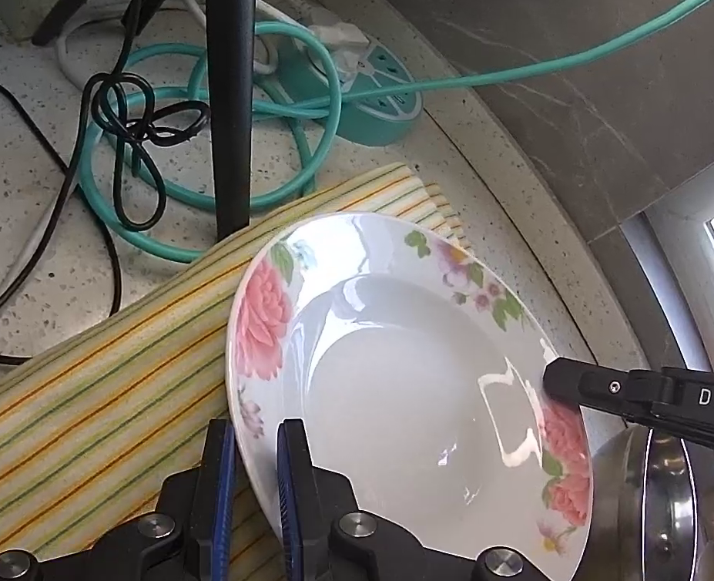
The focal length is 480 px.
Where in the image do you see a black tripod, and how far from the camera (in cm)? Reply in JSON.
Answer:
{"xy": [232, 53], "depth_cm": 15.9}

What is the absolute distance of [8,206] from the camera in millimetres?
172

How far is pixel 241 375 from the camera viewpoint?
125 millimetres

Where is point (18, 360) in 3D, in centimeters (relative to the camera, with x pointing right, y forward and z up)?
(-12.9, 14.8, -2.7)

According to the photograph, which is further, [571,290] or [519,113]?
[571,290]

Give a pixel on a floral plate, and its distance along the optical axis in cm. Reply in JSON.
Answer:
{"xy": [409, 384], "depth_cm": 19.5}

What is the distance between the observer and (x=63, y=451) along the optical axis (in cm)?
12.6

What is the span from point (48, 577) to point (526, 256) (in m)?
0.41

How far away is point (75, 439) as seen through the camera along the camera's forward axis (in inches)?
5.12

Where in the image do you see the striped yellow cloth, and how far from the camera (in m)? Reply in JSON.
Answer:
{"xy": [20, 461], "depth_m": 0.116}

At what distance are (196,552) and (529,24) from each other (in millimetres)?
409

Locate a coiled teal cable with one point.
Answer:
(182, 169)

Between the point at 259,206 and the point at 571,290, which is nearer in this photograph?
the point at 259,206

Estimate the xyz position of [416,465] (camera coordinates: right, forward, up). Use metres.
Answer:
(0.025, 0.178, -0.068)

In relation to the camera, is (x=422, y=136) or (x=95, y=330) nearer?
(x=95, y=330)

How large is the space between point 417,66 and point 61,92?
29.8 cm

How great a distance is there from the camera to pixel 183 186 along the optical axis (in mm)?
232

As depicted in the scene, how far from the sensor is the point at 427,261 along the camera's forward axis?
214 millimetres

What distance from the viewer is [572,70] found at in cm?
33.0

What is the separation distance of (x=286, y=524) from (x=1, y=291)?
0.508 feet

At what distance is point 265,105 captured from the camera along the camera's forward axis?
259 millimetres
